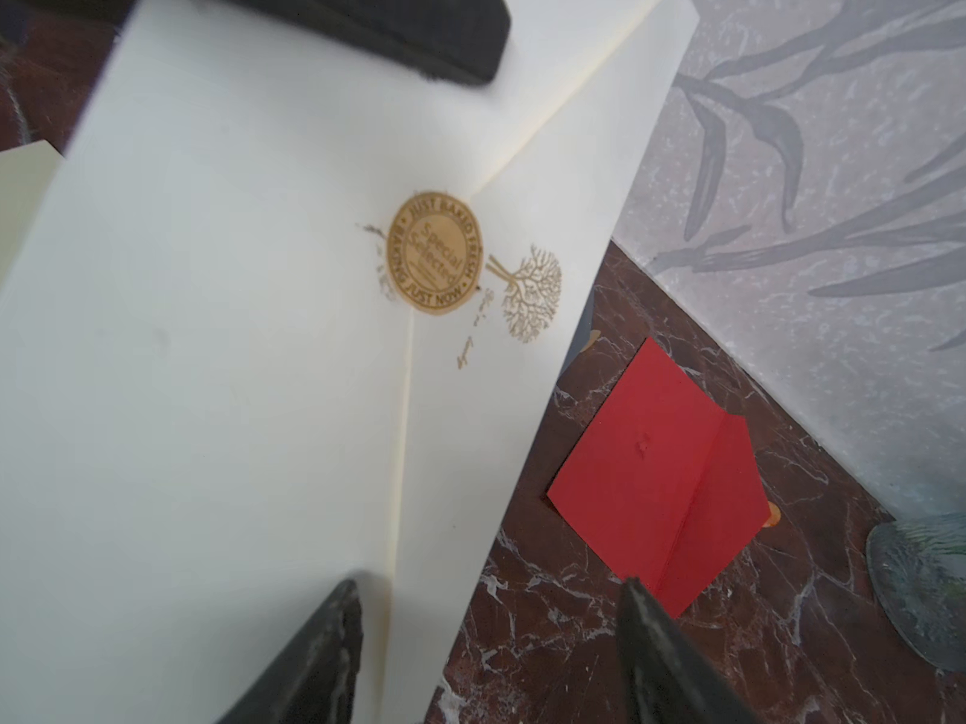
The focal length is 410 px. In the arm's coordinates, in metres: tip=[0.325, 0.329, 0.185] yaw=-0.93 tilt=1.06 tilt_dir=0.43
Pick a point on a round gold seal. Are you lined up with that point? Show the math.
Round gold seal: at (433, 237)
Spot straight below the gripper: (466, 601)
Error right in the picture ≈ -0.028 m
Error up in the picture ≈ 0.067 m
Picture right, in the arm's axes = (cos(yaw), sin(yaw)) = (cos(-0.93), sin(-0.93)) = (0.598, -0.802)
Picture up, in the arm's axes = (-sin(yaw), cos(yaw)) = (0.802, 0.598)
Move = error right · picture right + error up · picture up = -0.028 · (0.598, -0.802) + 0.067 · (0.802, 0.598) = (0.037, 0.063) m
Target = tip + move = (0.325, 0.329) + (0.037, 0.063) = (0.362, 0.392) m
Length of the move = √(0.037² + 0.063²) = 0.073 m
Lined up (within 0.02 m)? 0.073 ≥ 0.02, so no
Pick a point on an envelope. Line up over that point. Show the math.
Envelope: at (220, 433)
Spot straight below the gripper: (466, 601)
Error right in the picture ≈ -0.060 m
Error up in the picture ≈ 0.023 m
Picture right, in the arm's axes = (cos(yaw), sin(yaw)) = (cos(-0.93), sin(-0.93)) = (0.598, -0.802)
Picture up, in the arm's axes = (-sin(yaw), cos(yaw)) = (0.802, 0.598)
Move = error right · picture right + error up · picture up = -0.060 · (0.598, -0.802) + 0.023 · (0.802, 0.598) = (-0.017, 0.062) m
Target = tip + move = (0.325, 0.329) + (-0.017, 0.062) = (0.308, 0.391) m
Length of the move = √((-0.017)² + 0.062²) = 0.064 m
Lined up already (within 0.02 m)? 0.064 ≥ 0.02, so no
